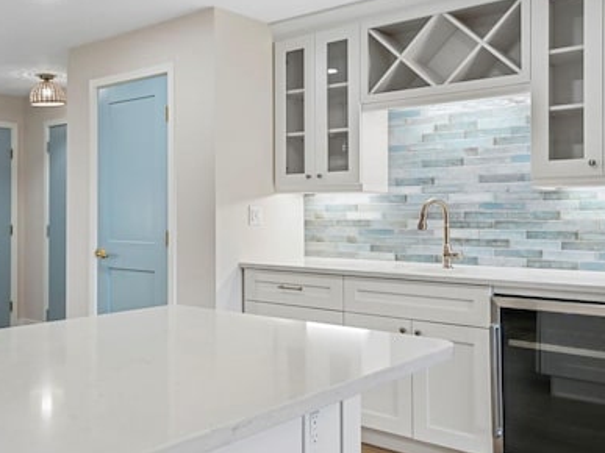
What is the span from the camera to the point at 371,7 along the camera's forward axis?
12.2 feet

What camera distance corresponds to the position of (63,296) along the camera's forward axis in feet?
20.2

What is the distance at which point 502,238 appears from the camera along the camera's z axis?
143 inches

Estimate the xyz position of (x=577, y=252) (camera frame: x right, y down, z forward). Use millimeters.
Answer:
(1339, 129, 3395)

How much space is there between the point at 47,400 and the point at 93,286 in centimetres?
351

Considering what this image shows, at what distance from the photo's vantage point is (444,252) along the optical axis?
3.63 metres

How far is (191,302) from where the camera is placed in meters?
3.85

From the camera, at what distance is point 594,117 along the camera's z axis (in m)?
3.08

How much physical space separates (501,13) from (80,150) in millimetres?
2813

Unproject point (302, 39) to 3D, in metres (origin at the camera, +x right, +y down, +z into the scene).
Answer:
(-0.01, -1.14, 4.07)

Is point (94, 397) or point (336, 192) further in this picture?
point (336, 192)

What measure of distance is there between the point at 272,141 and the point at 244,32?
69 centimetres

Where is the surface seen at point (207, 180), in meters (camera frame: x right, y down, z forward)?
(-0.56, -0.27, 3.79)

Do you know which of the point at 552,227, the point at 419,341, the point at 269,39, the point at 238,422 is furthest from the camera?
the point at 269,39

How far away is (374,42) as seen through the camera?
3.85 meters

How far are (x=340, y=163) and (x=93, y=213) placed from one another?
5.69 feet

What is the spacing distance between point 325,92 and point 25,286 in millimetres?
4144

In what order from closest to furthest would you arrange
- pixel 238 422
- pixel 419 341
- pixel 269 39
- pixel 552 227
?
pixel 238 422 → pixel 419 341 → pixel 552 227 → pixel 269 39

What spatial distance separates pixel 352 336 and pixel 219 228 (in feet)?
7.50

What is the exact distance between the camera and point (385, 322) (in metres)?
3.36

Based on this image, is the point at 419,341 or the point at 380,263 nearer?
the point at 419,341

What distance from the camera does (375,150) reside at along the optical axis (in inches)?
154

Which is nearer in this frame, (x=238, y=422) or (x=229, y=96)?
(x=238, y=422)
